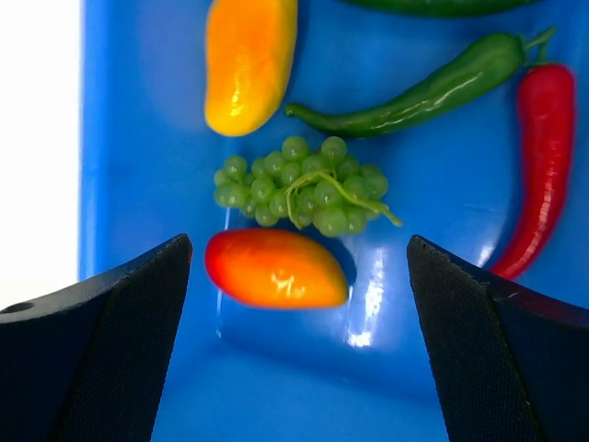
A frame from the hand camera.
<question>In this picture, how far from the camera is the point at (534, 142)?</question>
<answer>0.220 m</answer>
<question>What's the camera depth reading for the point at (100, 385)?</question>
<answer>0.082 m</answer>
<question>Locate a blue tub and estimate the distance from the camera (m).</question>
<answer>(368, 308), 0.283 m</answer>
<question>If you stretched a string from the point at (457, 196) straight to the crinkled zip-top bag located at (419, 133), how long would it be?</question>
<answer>I don't see any crinkled zip-top bag in this image.</answer>
